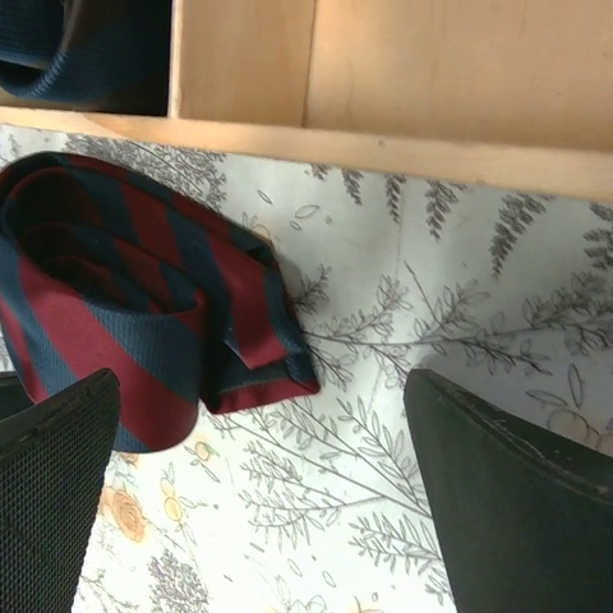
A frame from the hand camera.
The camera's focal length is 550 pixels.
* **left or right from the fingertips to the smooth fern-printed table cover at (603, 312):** Right
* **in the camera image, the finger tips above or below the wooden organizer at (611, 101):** Below
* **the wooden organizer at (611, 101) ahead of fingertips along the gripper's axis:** 20 mm
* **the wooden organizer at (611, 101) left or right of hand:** Right
